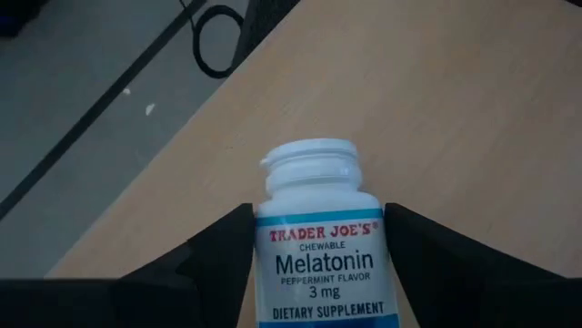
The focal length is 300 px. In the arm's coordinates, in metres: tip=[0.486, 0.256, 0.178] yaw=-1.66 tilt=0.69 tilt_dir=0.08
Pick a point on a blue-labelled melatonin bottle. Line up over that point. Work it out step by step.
Blue-labelled melatonin bottle: at (324, 246)
Where the gripper would land: (320, 218)
Gap right in the image ≈ 0.002 m
Gap up in the image ≈ -0.011 m
Image right, in the arm's axes = (cos(yaw), sin(yaw)) = (cos(-1.66), sin(-1.66)) = (-0.089, -0.996)
Image up, in the arm's axes = (-sin(yaw), cos(yaw)) = (0.996, -0.089)
Move = gap right × image right + gap up × image up = 0.002 × (-0.089, -0.996) + (-0.011) × (0.996, -0.089) = (-0.011, -0.001) m
Goal = tip + move = (0.486, 0.256) + (-0.011, -0.001) = (0.475, 0.255) m
Length of the move = √((-0.011)² + (-0.001)²) = 0.011 m
Lined up already (within 0.02 m)? 0.011 < 0.02, so yes
